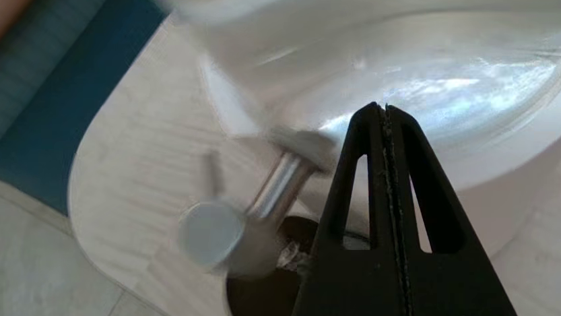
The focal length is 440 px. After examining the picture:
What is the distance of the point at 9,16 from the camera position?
0.974 metres

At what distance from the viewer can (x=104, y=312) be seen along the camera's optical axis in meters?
1.323

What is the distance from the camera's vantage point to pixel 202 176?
489mm

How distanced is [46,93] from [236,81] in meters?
1.005

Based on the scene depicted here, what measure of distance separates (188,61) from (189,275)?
0.863 feet

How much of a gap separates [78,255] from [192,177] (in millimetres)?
1099

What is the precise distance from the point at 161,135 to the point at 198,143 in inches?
2.00

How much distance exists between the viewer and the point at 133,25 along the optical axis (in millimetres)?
1066

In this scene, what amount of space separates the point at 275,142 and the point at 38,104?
40.93 inches

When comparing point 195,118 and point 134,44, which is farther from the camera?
point 134,44

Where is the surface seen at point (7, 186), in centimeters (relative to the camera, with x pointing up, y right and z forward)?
(-9.6, -93.4, 164.3)

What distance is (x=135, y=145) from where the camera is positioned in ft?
1.760

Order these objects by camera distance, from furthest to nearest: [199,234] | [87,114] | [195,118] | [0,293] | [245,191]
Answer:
[0,293] > [87,114] > [195,118] > [245,191] > [199,234]

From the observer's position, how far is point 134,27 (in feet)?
3.486

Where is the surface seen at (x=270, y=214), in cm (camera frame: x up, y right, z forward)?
(-2.2, -0.3, 17.5)

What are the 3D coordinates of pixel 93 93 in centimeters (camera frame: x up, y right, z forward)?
(14.3, -40.7, 101.4)

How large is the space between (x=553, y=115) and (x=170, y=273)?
0.393 m

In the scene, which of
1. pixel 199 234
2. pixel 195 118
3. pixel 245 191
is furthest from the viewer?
pixel 195 118

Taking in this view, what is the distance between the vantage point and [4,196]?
5.345ft

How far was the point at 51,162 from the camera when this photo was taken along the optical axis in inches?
38.20

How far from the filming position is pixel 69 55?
1.103 m

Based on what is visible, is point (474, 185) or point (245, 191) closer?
point (474, 185)

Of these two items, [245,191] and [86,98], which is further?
[86,98]
